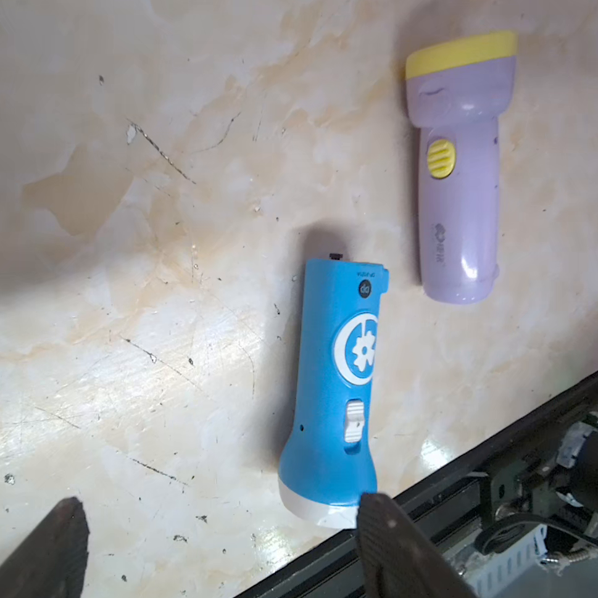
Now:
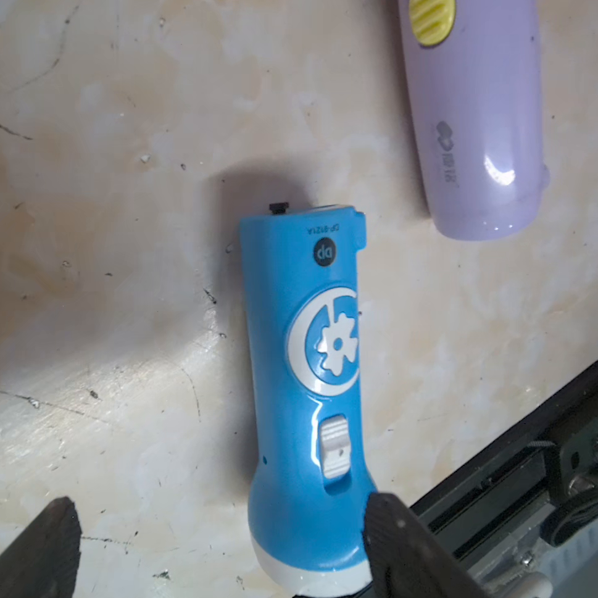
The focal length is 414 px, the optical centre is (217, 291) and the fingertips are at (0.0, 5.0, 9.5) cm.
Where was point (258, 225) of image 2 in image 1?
[323, 264]
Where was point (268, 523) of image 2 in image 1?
[298, 472]
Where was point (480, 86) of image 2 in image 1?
[464, 208]
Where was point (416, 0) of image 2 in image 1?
[433, 151]
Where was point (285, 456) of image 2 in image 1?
[319, 422]
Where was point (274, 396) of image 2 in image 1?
[318, 378]
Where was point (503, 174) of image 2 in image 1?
[470, 270]
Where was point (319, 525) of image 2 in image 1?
[337, 473]
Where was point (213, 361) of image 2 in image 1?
[270, 355]
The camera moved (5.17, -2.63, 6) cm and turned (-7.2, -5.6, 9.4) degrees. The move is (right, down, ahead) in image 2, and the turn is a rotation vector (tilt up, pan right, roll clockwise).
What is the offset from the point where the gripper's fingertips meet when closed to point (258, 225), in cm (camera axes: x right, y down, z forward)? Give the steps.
In image 1: (323, 264)
Lens distortion: small
With the camera's turn undone = (323, 264) rotated by (7.2, 5.6, -9.4) degrees = (359, 188)
Shift in x = 359 - 258 = 101 px
Pixels from centre = 359 - 217 = 142 px
Depth = (focal length * move right - pixels from centre * move ahead) / shift = (414 * 5.17 - 142 * 6) / 101 = (2140.38 - 852) / 101 = 1288.38 / 101 = 12.8 cm
Right of the camera: about 1.2 cm
Down from the camera: about -1.9 cm
From the fingertips = (right, down, depth) - fingertips = (1.2, -1.9, 12.8) - (0.0, 5.0, 9.5) = (1.2, -6.9, 3.3) cm
Between the fingers? no
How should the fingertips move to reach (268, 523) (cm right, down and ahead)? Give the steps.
In image 1: (298, 472)
Lens distortion: small
With the camera's turn undone = (298, 472) rotated by (7.2, 5.6, -9.4) degrees = (360, 399)
Shift in y = 399 - 523 = -124 px
Pixels from centre = 399 - 291 = 108 px
Depth = (focal length * move down - pixels from centre * move ahead) / shift = (414 * (-2.63) - 108 * 6) / (-124) = (-1088.82 - 648) / (-124) = -1736.82 / (-124) = 14.0 cm
Right of the camera: about 1.7 cm
Down from the camera: about 7.4 cm
From the fingertips = (right, down, depth) - fingertips = (1.7, 7.4, 14.0) - (0.0, 5.0, 9.5) = (1.7, 2.4, 4.5) cm
Between the fingers? no
